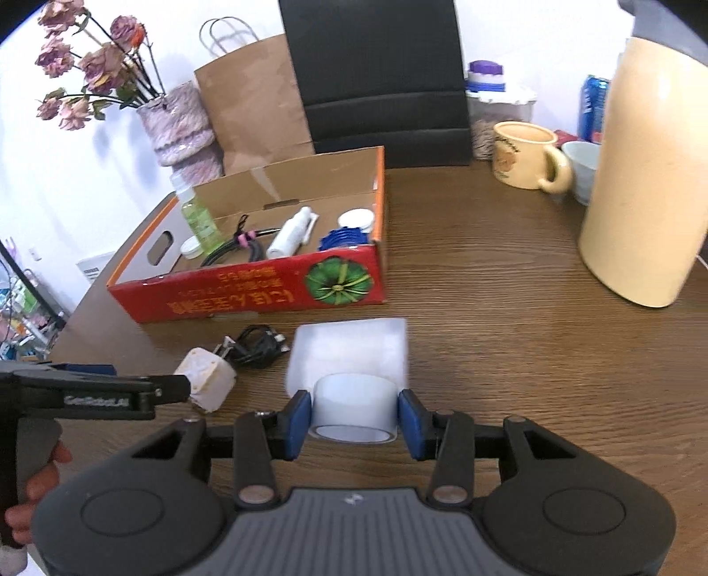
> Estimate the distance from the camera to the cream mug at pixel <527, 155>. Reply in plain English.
It's 36.0 cm away.
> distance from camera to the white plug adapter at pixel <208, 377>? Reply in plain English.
Depth: 24.7 cm.
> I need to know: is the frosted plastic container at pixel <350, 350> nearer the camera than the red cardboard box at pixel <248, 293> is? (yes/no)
yes
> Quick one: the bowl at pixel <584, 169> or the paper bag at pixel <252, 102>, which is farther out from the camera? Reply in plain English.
I'd go with the paper bag.
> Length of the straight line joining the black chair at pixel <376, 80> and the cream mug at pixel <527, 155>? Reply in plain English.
Estimated: 24.2 cm.
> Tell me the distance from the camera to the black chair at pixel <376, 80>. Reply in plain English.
Approximately 39.1 cm.
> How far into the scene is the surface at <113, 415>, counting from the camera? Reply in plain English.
The depth is 13.5 cm.
